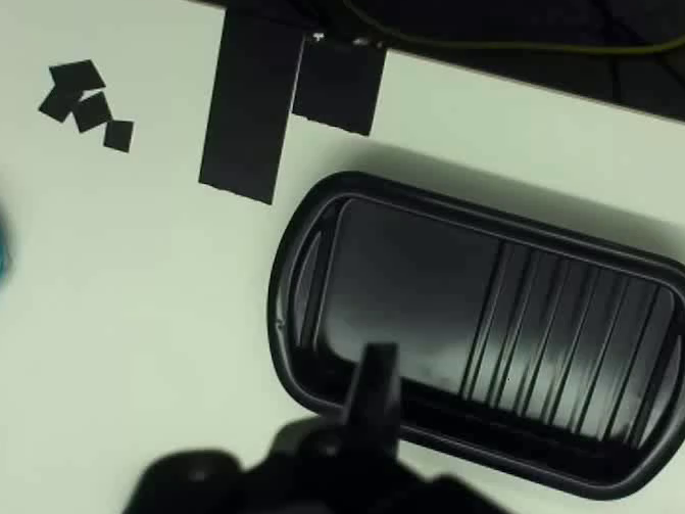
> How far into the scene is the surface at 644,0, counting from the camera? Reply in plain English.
I'd estimate 105.2 cm.
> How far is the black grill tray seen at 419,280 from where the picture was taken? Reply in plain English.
Approximately 45.3 cm.
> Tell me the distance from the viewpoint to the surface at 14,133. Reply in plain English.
Depth: 52.1 cm.
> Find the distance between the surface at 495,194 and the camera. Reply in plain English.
Depth: 42.8 cm.
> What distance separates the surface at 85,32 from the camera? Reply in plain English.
I'd say 48.7 cm.
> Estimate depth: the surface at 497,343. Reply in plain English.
I'd say 44.7 cm.
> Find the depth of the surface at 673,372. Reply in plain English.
Looks like 40.3 cm.
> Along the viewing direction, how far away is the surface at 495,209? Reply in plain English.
Close to 40.7 cm.
